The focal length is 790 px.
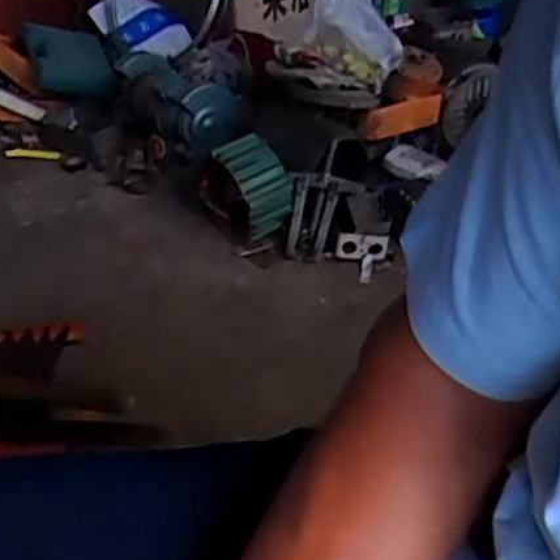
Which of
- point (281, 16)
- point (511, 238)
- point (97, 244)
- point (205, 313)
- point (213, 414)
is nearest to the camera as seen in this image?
point (511, 238)

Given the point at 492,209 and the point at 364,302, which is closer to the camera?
the point at 492,209

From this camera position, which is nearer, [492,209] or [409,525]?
[492,209]

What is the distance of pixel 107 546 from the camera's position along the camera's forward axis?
1.374ft

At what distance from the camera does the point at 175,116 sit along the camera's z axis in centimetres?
154.2

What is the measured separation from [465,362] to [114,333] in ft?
3.061

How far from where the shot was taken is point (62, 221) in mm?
1526

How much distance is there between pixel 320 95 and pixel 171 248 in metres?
0.391

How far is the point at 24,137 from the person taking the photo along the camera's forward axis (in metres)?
1.811

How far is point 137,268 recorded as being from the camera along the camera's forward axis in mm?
1426

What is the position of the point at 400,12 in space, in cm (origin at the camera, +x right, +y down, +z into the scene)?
(27.2, -60.7, 181.2)

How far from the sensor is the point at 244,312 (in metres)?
1.306

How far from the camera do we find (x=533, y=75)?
279mm

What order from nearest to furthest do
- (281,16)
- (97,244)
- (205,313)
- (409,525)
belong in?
(409,525) → (205,313) → (97,244) → (281,16)

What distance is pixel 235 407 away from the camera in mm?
1123

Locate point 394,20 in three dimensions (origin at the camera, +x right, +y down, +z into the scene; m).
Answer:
(0.253, -0.572, 1.760)

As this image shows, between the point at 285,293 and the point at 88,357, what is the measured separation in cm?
39.5

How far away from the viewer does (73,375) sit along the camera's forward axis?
1050 mm

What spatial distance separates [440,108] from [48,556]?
4.146ft

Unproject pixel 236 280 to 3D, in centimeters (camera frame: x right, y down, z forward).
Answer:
(-7.6, 0.0, 138.6)

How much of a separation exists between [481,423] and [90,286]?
1083mm

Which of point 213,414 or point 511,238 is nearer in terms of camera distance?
point 511,238
